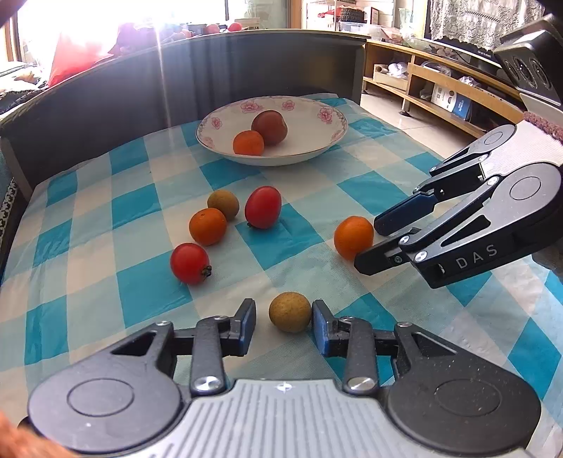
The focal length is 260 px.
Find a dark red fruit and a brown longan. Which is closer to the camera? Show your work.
Dark red fruit: pixel (270, 122), depth ~ 27.0 cm
Brown longan: pixel (290, 311), depth ~ 13.7 cm
Depths: 13.7 < 27.0
Closer to the camera: brown longan
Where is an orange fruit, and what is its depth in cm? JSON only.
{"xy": [248, 142], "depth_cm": 25.7}
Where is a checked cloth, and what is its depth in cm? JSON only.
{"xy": [105, 211], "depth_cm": 23.3}
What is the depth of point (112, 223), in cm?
22.1
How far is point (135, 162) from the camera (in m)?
0.290
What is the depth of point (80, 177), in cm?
26.8
